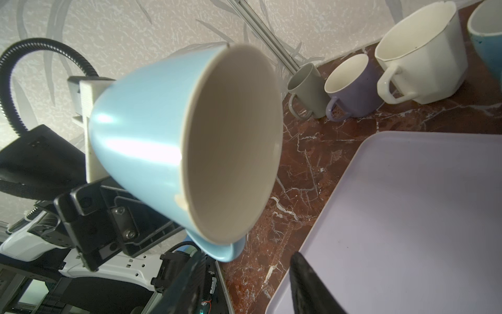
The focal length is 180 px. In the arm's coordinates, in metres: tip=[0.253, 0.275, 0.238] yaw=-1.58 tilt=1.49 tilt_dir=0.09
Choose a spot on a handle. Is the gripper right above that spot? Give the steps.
Handle: at (393, 70)
Where the gripper would land: below the image
Gap right in the image ≈ 0.179 m
Gap up in the image ≈ 0.218 m
Image right, in the arm's axes = (cos(yaw), sin(yaw)) = (cos(-1.58), sin(-1.58)) = (-0.009, -1.000)
Image up, in the arm's axes = (-sin(yaw), cos(yaw)) = (1.000, -0.009)
Move = gap right × image right + gap up × image up = 0.179 × (-0.009, -1.000) + 0.218 × (1.000, -0.009) = (0.216, -0.181) m
Target = tip + move = (0.253, 0.275) + (0.216, -0.181) = (0.469, 0.094) m
Length of the move = √(0.216² + (-0.181)²) = 0.282 m
Lined up (within 0.02 m)? 0.282 ≥ 0.02, so no
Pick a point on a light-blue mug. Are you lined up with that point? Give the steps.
Light-blue mug: at (185, 123)
Where the gripper would land: below the image
Gap right in the image ≈ 0.044 m
Gap up in the image ≈ 0.000 m
Image right, in the arm's axes = (cos(yaw), sin(yaw)) = (cos(-1.58), sin(-1.58)) = (-0.009, -1.000)
Image up, in the arm's axes = (-sin(yaw), cos(yaw)) = (1.000, -0.009)
Move = gap right × image right + gap up × image up = 0.044 × (-0.009, -1.000) + 0.000 × (1.000, -0.009) = (0.000, -0.044) m
Target = tip + move = (0.253, 0.275) + (0.000, -0.044) = (0.253, 0.231) m
Length of the move = √(0.000² + (-0.044)²) = 0.044 m
Lined up (within 0.02 m)? 0.044 ≥ 0.02, so no
